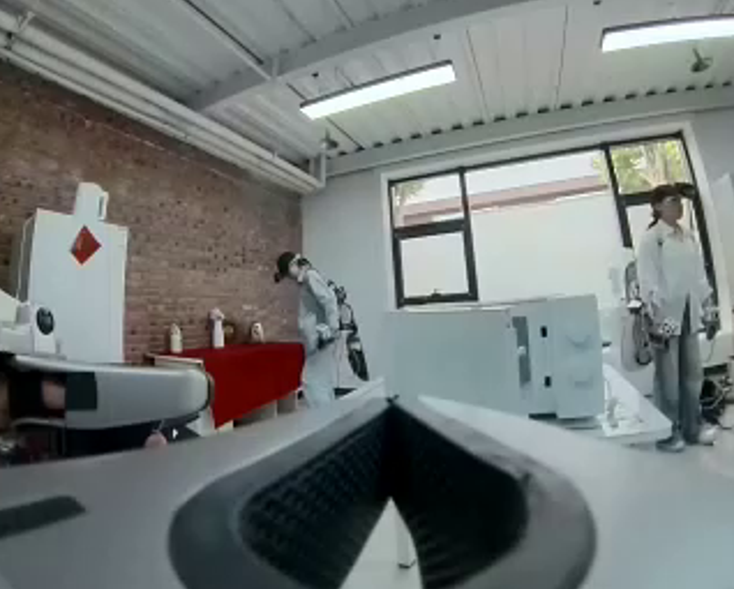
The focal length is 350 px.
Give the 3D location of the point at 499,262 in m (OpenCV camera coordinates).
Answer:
(1.405, -0.317, 3.528)

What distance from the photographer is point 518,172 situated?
11.242 feet

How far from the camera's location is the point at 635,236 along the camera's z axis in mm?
2925

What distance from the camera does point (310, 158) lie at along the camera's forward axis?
3.933m

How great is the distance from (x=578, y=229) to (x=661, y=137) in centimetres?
143.6

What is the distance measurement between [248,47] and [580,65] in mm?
2661

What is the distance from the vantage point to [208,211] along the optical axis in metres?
2.955

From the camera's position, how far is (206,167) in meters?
2.901

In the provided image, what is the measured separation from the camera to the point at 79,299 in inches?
58.87

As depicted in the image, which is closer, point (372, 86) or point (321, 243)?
point (372, 86)

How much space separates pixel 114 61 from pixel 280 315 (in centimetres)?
284.9

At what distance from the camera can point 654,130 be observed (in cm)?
268.0

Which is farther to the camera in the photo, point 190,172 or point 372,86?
point 190,172

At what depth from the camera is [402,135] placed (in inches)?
135.82

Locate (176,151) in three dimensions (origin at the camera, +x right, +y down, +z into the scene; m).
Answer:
(-1.630, -1.146, 2.591)

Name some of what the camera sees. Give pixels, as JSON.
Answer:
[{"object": "microwave", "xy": [518, 356]}]

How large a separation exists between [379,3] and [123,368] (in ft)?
7.682

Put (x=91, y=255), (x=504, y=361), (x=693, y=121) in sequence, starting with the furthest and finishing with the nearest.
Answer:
(x=693, y=121), (x=91, y=255), (x=504, y=361)
